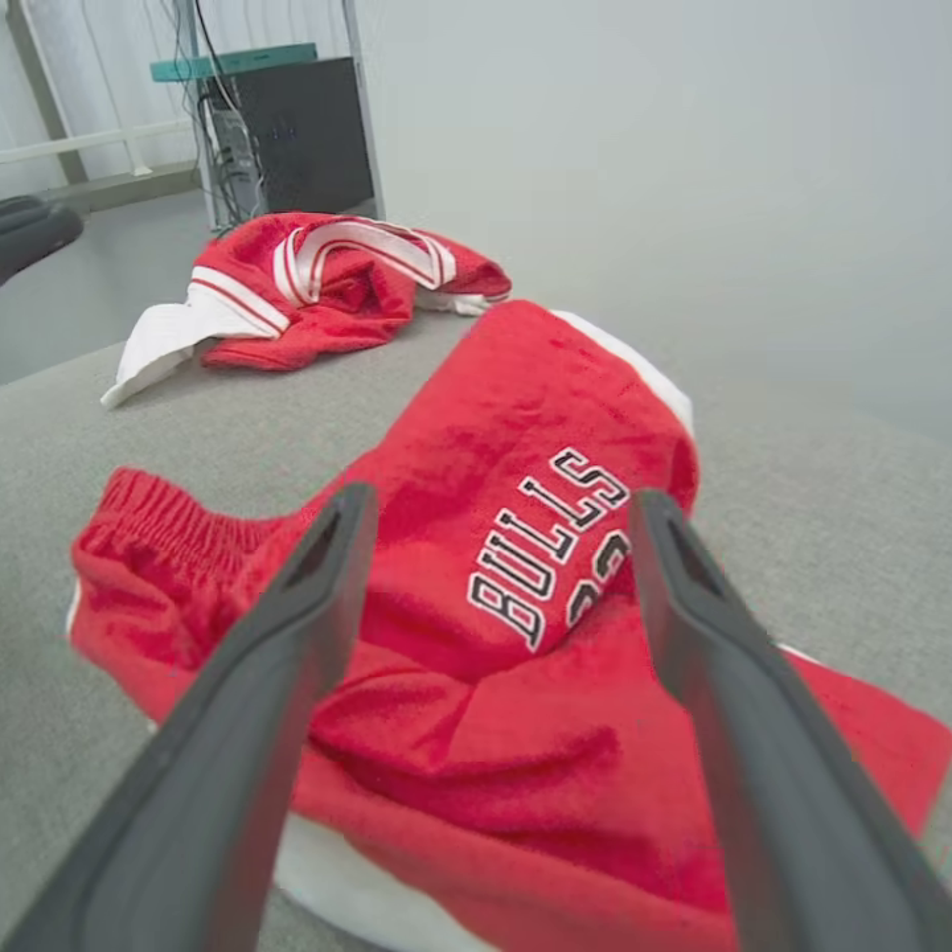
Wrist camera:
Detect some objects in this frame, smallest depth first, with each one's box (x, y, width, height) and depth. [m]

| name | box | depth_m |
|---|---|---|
| red and white jersey | [102, 213, 408, 194] | 0.445 |
| green box | [149, 42, 168, 41] | 1.674 |

